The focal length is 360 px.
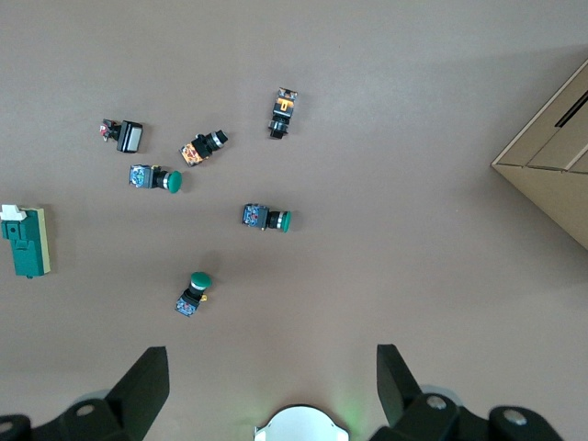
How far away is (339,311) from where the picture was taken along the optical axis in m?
0.663

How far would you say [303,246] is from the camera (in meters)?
0.637

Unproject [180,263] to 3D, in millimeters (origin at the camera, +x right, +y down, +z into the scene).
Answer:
(-212, 76, 650)

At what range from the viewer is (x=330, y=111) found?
23.04 inches

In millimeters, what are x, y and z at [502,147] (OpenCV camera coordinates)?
(345, -125, 590)

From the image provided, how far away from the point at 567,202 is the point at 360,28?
1.307 feet

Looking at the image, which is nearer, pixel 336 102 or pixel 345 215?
pixel 336 102

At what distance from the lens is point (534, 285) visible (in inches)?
25.29

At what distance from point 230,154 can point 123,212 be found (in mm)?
221

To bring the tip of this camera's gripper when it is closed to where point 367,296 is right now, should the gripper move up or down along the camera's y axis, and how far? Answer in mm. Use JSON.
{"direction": "down", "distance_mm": 77}

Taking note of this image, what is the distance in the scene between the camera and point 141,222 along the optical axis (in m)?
0.635

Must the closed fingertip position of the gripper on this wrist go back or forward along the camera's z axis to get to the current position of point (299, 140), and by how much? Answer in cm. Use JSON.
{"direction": "forward", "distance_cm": 43.3}

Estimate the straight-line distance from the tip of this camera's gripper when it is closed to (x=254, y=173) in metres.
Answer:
0.473

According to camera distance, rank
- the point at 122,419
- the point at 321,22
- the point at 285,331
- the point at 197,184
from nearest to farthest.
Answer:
the point at 122,419, the point at 321,22, the point at 197,184, the point at 285,331

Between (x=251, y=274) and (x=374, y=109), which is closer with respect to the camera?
(x=374, y=109)

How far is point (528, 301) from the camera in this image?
2.132ft

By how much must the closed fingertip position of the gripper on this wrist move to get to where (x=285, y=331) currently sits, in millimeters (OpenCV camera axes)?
(-10, 148, 511)

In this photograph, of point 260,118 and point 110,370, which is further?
point 110,370

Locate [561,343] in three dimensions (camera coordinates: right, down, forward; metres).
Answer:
(0.502, 0.229, 0.666)

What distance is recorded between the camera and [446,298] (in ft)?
2.139

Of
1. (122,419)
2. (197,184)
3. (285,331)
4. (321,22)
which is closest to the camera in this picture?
(122,419)

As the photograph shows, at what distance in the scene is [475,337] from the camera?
66.8 cm

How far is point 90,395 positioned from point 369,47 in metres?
0.845

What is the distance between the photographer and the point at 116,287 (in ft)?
2.180

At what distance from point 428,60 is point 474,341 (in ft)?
1.681

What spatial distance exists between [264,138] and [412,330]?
1.459 ft

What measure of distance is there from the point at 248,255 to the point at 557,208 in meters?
0.505
